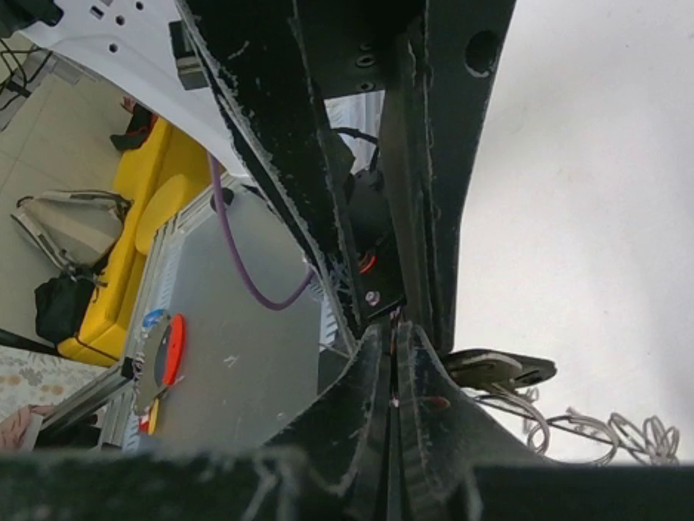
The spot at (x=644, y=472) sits 32 mm from the camera.
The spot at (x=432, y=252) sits 147 mm from the camera.
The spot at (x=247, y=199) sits 906 mm from the camera.
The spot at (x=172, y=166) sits 3002 mm from the camera.
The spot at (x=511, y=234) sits 498 mm from the camera.
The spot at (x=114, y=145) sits 3243 mm from the camera.
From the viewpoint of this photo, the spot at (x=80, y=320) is 2618 mm away.
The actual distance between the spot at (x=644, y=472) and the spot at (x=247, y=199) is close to 892 mm.
